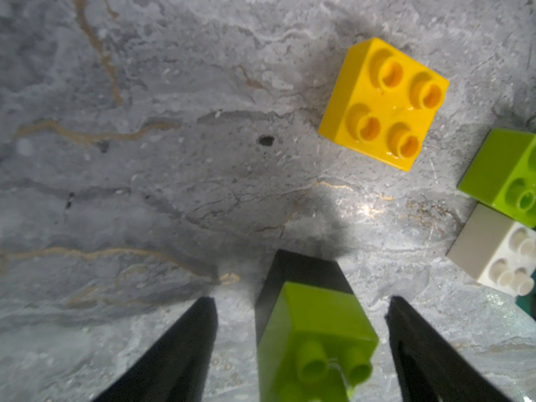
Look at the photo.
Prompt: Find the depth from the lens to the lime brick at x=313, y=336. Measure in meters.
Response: It's roughly 0.066 metres from the lens.

